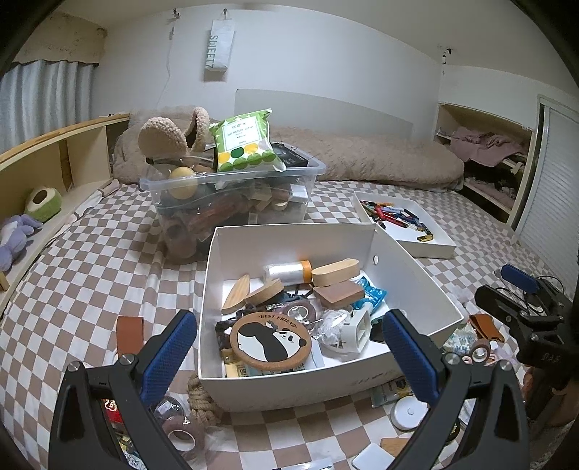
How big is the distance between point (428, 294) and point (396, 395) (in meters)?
0.155

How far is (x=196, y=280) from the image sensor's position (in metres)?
0.411

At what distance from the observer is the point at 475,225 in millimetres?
776

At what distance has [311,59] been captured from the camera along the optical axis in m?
0.884

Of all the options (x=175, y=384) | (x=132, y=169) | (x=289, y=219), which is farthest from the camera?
(x=132, y=169)

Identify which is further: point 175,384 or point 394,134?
point 394,134

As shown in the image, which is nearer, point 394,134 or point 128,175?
point 128,175

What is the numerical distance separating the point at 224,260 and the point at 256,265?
6.1 cm

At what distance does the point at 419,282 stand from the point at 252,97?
1.147 m

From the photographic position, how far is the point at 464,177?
1114 mm

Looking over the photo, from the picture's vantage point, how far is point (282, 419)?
21.4 cm

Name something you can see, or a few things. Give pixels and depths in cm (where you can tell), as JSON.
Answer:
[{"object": "rope", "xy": [201, 398]}, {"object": "tape roll", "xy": [183, 434]}, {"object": "wooden shelf", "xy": [54, 163]}, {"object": "panda coaster", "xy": [271, 342], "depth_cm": 24.3}, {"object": "white box", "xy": [308, 389], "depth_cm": 19.0}, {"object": "white disc", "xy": [411, 412], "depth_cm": 20.3}]

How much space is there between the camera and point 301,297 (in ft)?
1.213

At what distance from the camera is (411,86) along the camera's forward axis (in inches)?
40.56

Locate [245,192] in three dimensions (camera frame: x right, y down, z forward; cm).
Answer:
(-8.2, -10.7, 42.0)

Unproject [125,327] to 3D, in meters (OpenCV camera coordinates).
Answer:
(-0.250, 0.122, 0.260)

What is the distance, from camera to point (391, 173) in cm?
96.7

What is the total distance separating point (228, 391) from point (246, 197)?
350 millimetres
